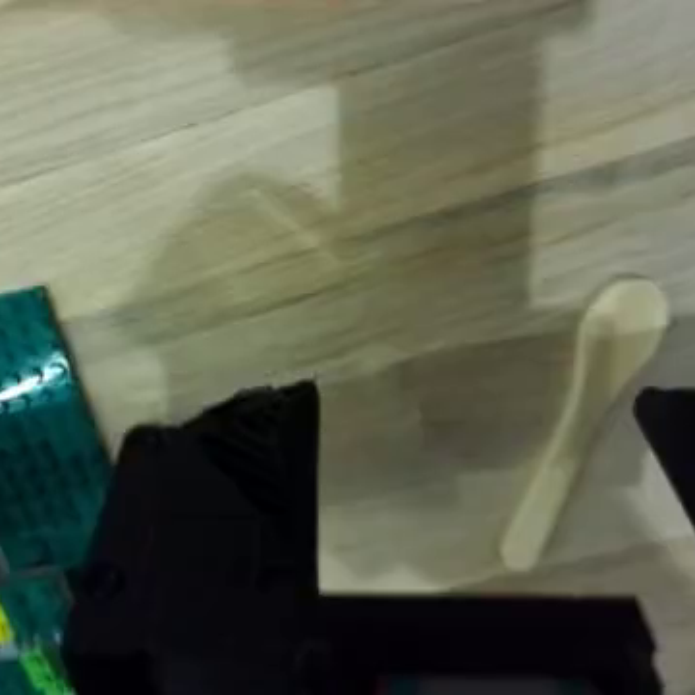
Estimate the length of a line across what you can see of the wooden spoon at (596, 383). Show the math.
True span ≈ 11.3 cm
Edge pixels: (514, 569), (644, 278)
Span in pixels = sqrt((644 - 514)^2 + (569 - 278)^2) = 319 px
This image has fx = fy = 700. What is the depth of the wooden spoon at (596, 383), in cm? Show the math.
Distance from the camera = focal length * true span / span in pixels = 700 * 11.3 / 319 = 24.8 cm
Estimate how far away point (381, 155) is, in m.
0.211
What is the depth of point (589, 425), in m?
0.236
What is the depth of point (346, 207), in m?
0.216
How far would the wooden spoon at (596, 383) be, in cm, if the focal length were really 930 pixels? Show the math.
Distance from the camera = focal length * true span / span in pixels = 930 * 11.3 / 319 = 32.9 cm
